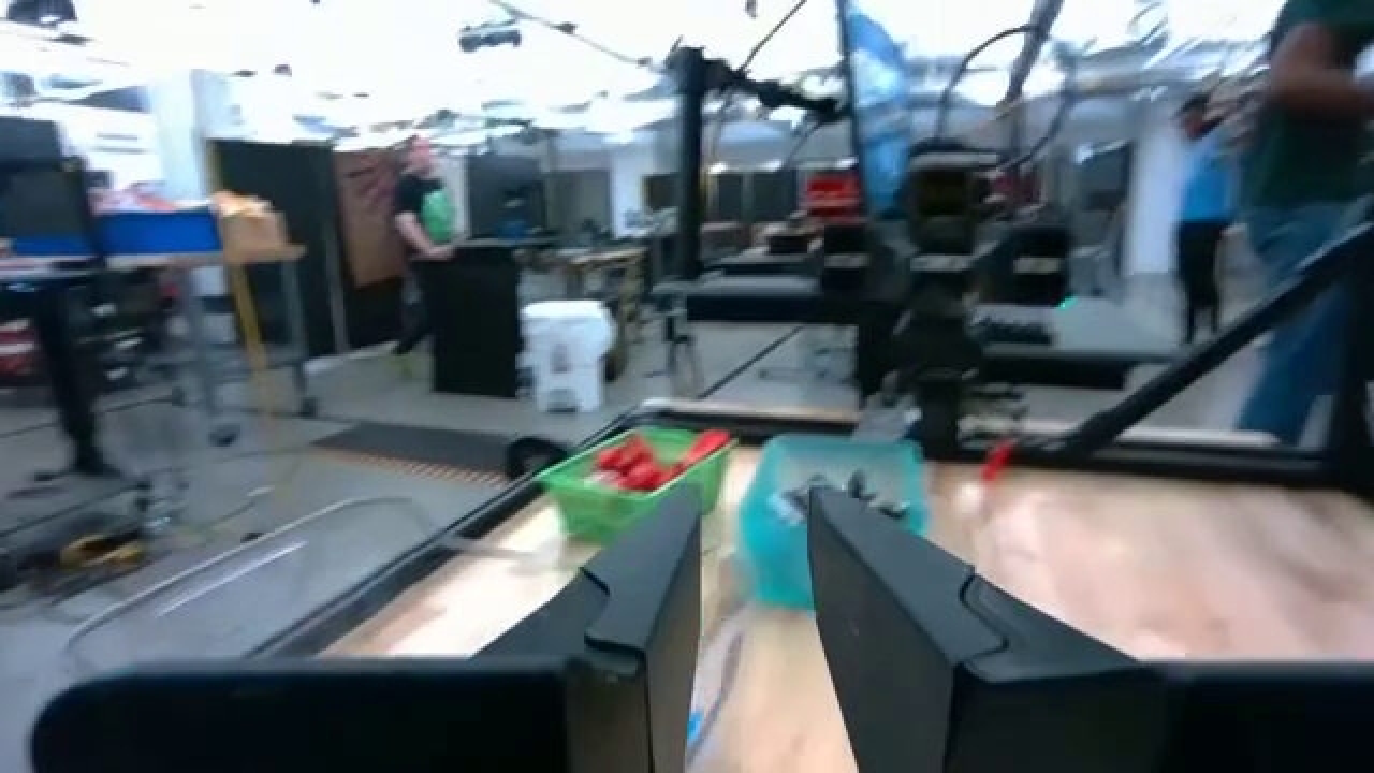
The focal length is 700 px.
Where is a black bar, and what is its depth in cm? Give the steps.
Pixel: (690, 54)
Edges: (690, 278), (692, 48)
Span in the image = √((692 − 690)² + (278 − 48)²) = 230 px
Physical span ≈ 37.0 cm
Depth = focal length × physical span ÷ span in the image = 700 × 37.0 ÷ 230 = 112.6 cm
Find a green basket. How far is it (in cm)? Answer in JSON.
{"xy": [597, 507], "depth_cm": 55.9}
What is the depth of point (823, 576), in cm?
9.5
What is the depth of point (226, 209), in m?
3.642
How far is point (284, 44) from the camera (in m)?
4.585
